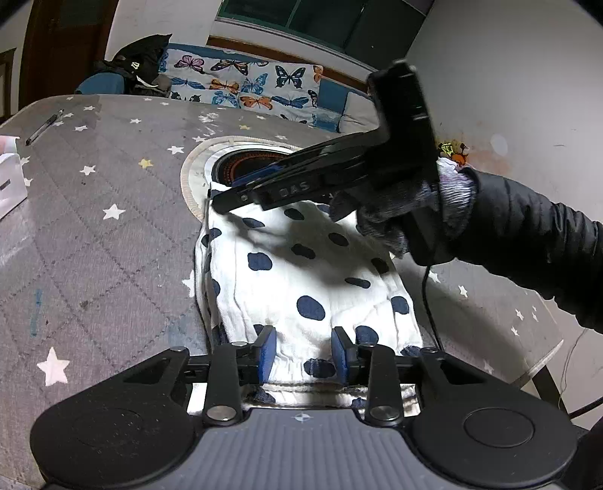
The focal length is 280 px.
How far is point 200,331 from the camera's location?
181 millimetres

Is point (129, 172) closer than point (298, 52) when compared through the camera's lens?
Yes

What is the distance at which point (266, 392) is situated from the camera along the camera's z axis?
14.2 centimetres

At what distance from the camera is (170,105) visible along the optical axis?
1.512 feet

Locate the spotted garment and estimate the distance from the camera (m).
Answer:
[301, 271], 0.213 m

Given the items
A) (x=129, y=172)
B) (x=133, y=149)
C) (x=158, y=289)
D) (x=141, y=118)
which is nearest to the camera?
(x=158, y=289)

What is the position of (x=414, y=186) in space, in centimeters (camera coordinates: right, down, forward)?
(8.3, -6.0, 19.4)

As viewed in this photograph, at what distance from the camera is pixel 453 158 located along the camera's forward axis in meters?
1.942

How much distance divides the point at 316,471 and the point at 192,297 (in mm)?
179

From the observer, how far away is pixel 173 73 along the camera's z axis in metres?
1.338

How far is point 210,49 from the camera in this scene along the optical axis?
4.643ft

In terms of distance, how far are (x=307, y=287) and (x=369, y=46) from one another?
129.42 inches

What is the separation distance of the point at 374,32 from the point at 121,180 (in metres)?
3.258

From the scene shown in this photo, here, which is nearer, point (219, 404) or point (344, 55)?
point (219, 404)

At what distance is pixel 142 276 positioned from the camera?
0.625 ft

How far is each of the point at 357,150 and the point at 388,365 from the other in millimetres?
162

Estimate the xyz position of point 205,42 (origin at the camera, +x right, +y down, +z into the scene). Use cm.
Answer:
(-71.9, -162.6, 146.6)

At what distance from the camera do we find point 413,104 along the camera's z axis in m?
0.150

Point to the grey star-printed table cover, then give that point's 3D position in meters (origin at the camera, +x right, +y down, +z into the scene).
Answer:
[98, 234], at (-0.180, -0.028, 0.197)
